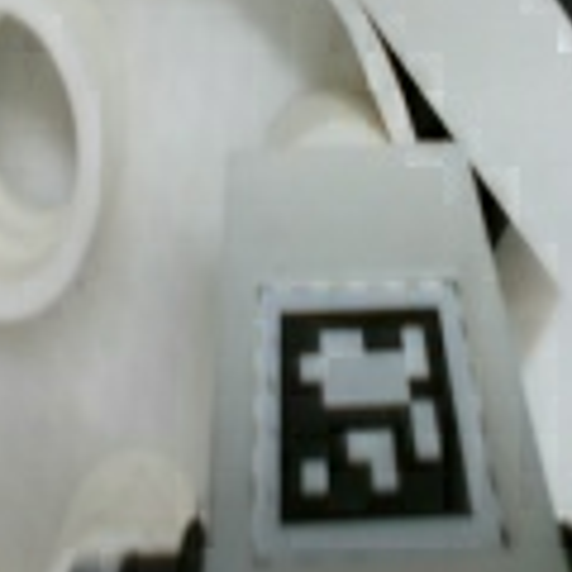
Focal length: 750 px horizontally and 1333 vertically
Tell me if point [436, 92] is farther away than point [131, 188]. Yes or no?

no

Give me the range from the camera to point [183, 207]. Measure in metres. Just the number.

0.149

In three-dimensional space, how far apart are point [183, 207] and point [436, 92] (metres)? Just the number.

0.053

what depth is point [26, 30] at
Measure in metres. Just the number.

0.143

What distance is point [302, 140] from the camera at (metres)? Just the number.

0.137

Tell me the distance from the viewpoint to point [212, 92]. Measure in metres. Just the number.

0.145

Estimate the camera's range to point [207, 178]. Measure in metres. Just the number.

0.148

